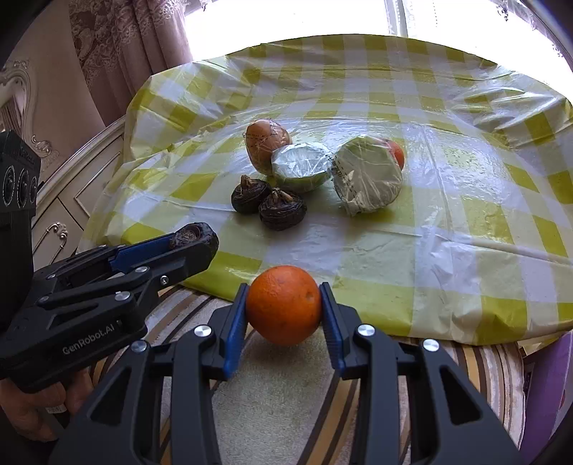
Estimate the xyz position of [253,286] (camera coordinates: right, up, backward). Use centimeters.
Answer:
(-1.6, -2.5, -10.5)

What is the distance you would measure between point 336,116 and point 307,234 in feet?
0.88

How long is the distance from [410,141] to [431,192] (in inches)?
4.52

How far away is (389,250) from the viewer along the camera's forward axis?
15.1 centimetres

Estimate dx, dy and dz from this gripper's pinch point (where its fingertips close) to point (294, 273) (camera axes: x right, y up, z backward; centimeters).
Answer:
(0.3, 1.8, 2.4)

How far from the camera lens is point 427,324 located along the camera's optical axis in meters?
0.11

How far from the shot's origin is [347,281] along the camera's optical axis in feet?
0.47

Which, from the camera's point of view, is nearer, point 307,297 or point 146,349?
point 146,349

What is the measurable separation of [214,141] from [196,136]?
3.22 inches

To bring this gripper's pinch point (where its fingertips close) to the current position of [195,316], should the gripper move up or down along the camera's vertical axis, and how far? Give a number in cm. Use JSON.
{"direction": "down", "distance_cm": 2.2}

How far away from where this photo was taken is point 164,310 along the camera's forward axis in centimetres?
15.1

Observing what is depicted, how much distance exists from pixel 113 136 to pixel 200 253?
644 millimetres

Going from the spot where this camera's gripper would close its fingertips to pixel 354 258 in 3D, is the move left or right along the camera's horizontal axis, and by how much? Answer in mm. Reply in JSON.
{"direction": "right", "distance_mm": 49}

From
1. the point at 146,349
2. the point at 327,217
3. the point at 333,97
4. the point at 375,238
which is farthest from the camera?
the point at 333,97

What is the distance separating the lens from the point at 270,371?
0.11 metres

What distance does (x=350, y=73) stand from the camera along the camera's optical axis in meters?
0.42

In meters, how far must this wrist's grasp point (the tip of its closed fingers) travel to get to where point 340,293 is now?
0.04

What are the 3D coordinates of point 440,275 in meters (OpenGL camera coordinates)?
(0.109, -0.028, -0.126)

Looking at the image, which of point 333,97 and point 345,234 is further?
point 333,97

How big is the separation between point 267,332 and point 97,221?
0.37m

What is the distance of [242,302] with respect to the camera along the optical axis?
10.2 centimetres

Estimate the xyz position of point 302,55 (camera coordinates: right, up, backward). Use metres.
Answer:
(0.045, 0.487, -0.450)

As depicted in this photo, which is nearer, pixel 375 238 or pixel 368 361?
pixel 368 361

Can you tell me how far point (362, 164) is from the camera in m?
0.16

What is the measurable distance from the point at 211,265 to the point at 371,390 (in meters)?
0.16

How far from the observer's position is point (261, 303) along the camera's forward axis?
0.10 m

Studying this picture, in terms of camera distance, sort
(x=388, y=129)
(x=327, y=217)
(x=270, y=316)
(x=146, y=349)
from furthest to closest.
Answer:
(x=388, y=129), (x=327, y=217), (x=270, y=316), (x=146, y=349)
